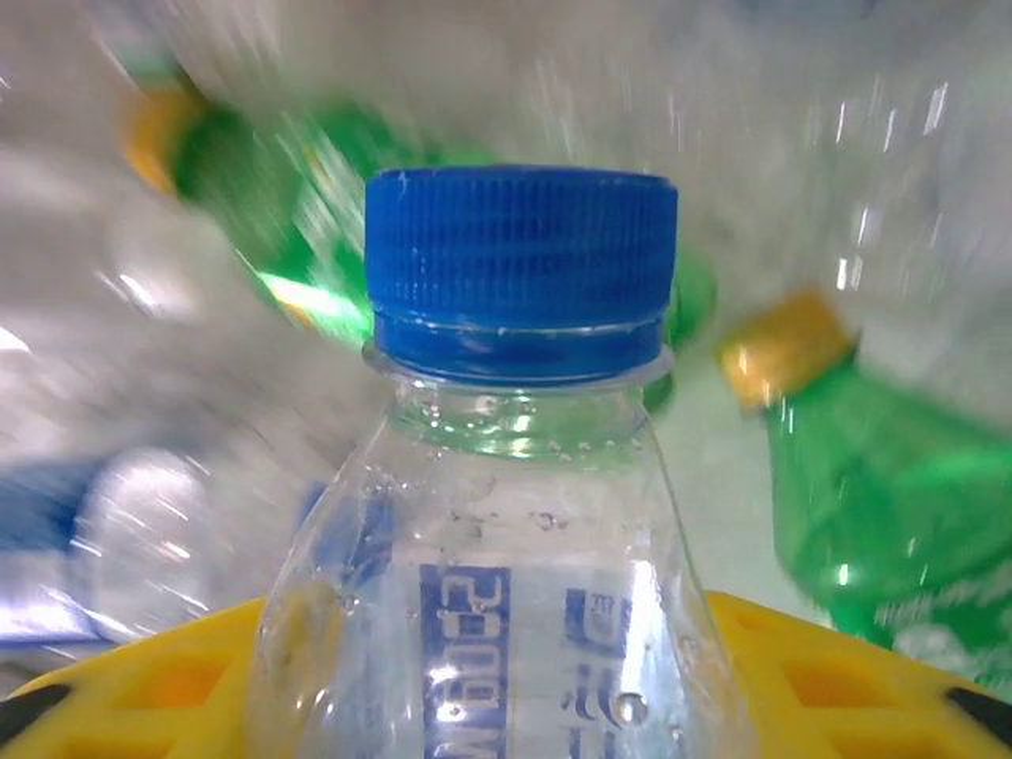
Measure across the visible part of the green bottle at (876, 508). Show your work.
Actual size ~ 5.2 cm
Endpoints: (811, 597), (948, 411)
Size in the image = sqrt((948 - 811)**2 + (597 - 411)**2) = 231 px
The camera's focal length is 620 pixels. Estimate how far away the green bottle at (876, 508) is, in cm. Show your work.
Distance from the camera = focal length * actual size / size in the image = 620 * 5.2 / 231 = 14.0 cm
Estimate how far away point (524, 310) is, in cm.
7.5
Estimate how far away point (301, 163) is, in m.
0.14
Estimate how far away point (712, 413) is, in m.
0.19
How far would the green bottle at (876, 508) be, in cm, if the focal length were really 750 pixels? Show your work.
Distance from the camera = focal length * actual size / size in the image = 750 * 5.2 / 231 = 16.9 cm
